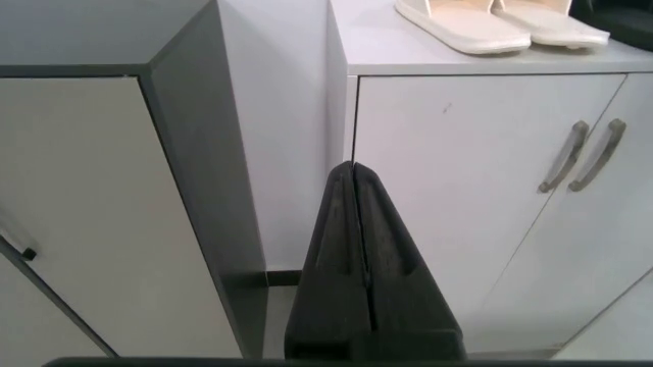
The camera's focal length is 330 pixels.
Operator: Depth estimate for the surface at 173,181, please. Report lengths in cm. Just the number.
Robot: 28.1
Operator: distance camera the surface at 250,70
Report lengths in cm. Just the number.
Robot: 42.9
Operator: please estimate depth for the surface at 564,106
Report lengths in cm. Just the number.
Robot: 24.3
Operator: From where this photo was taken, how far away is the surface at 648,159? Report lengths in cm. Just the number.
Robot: 28.4
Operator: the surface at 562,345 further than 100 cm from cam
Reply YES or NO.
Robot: NO.
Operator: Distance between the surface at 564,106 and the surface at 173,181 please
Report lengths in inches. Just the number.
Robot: 12.2
